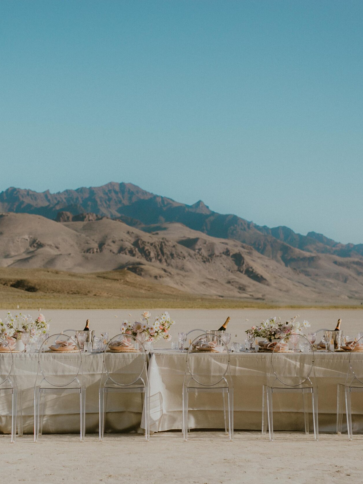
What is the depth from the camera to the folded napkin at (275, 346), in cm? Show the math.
Opposite edges: (265, 346), (288, 347)
Real span parallel to the image plane ≈ 26.6 cm
Span in pixels = √((288 − 265)² + (347 − 346)²) = 23 px
Focal length ≈ 650 px
Distance from the camera = focal length × real span ÷ span in pixels = 650 × 26.6 ÷ 23 = 751.7 cm
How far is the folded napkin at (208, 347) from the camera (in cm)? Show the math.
Opposite edges: (192, 345), (223, 347)
Real span parallel to the image plane ≈ 36.3 cm
Span in pixels = √((223 − 192)² + (347 − 345)²) = 31 px
Distance from the camera = focal length × real span ÷ span in pixels = 650 × 36.3 ÷ 31 = 761.1 cm
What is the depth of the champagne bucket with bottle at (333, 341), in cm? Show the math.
Opposite edges: (332, 330), (332, 351)
Real span parallel to the image plane ≈ 25.1 cm
Span in pixels = 351 − 330 = 21 px
Distance from the camera = focal length × real span ÷ span in pixels = 650 × 25.1 ÷ 21 = 776.9 cm
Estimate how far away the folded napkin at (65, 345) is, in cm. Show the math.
Opposite edges: (48, 347), (76, 344)
Real span parallel to the image plane ≈ 32.5 cm
Span in pixels = √((76 − 48)² + (347 − 344)²) = 28 px
Distance from the camera = focal length × real span ÷ span in pixels = 650 × 32.5 ÷ 28 = 754.5 cm
